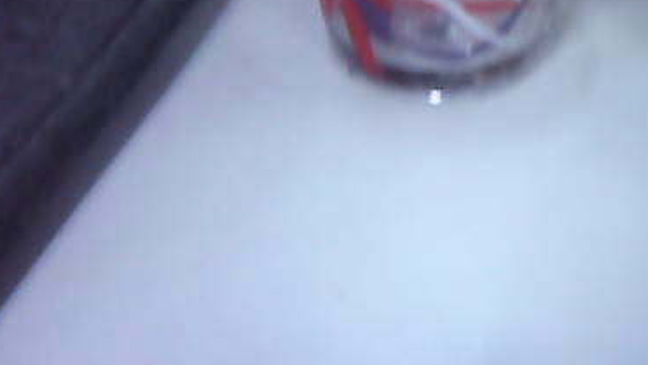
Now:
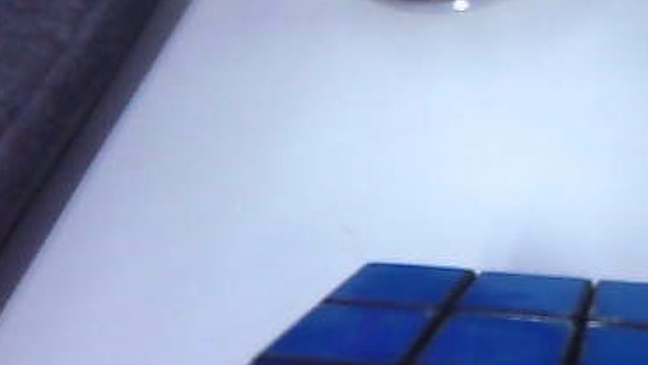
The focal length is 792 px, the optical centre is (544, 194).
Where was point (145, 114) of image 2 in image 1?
[134, 167]
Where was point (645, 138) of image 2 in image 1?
[619, 230]
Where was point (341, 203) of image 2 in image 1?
[331, 267]
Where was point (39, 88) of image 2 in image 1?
[37, 130]
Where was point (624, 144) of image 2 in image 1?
[600, 233]
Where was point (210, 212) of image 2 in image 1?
[198, 266]
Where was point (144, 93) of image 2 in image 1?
[133, 147]
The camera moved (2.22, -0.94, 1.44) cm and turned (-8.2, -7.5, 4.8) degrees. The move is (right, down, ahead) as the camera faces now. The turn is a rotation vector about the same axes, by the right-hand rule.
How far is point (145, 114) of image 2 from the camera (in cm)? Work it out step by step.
Same point in image 1: (134, 167)
Lens distortion: small
With the camera's turn undone = (134, 167) rotated by (8.2, 7.5, -4.8) degrees = (248, 86)
Parallax in x = 248 - 145 = 103 px
Pixels from centre = 248 - 544 = -296 px
Depth = (focal length * move right - pixels from centre * move ahead) / parallax = (792 * 2.22 - (-296) * 1.44) / 103 = (1758.24 - (-426.24)) / 103 = 2184.48 / 103 = 21.2 cm
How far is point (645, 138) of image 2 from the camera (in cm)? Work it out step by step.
Same point in image 1: (619, 230)
Lens distortion: small
With the camera's turn undone = (619, 230) rotated by (8.2, 7.5, -4.8) degrees = (724, 105)
Parallax in x = 724 - 645 = 79 px
Pixels from centre = 724 - 544 = 180 px
Depth = (focal length * move right - pixels from centre * move ahead) / parallax = (792 * 2.22 - 180 * 1.44) / 79 = (1758.24 - 259.2) / 79 = 1499.04 / 79 = 19.0 cm
